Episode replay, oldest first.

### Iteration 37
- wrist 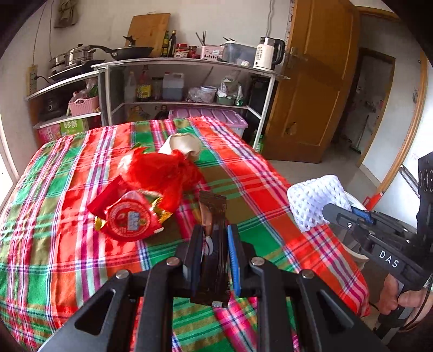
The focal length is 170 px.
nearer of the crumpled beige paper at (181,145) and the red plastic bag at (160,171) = The red plastic bag.
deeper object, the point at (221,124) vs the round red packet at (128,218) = The point at (221,124).

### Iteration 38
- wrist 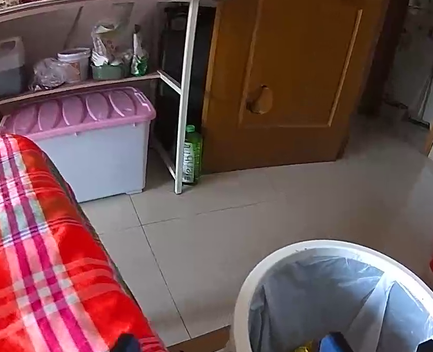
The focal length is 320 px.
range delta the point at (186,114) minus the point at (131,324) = 849mm.
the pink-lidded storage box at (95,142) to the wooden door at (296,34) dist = 834mm.
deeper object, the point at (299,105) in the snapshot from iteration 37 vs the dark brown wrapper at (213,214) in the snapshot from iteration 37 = The point at (299,105) in the snapshot from iteration 37.
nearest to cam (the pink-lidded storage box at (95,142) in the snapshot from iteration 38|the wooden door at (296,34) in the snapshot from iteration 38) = The pink-lidded storage box.

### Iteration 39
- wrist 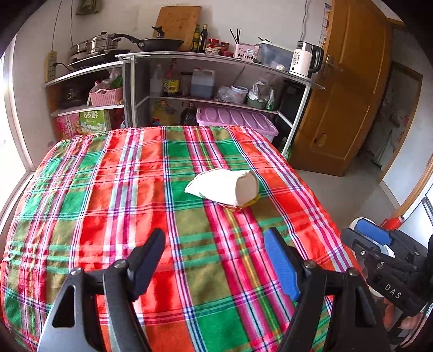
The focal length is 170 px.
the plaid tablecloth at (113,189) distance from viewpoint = 222mm.
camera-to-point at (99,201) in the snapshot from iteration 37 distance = 165mm.
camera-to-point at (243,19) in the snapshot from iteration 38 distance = 1037mm.
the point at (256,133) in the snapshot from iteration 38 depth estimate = 1322mm.
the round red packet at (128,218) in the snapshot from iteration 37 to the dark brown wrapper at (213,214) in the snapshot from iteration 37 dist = 85mm.
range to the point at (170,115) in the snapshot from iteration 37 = 1026mm.
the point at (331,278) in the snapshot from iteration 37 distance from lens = 155mm.
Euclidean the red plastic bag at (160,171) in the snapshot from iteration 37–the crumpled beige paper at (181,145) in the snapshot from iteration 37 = 79mm.
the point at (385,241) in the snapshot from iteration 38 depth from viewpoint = 1123mm.
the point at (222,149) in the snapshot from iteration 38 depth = 1286mm.
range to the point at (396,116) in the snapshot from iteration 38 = 2733mm.
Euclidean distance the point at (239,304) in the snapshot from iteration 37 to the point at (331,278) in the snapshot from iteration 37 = 134mm.
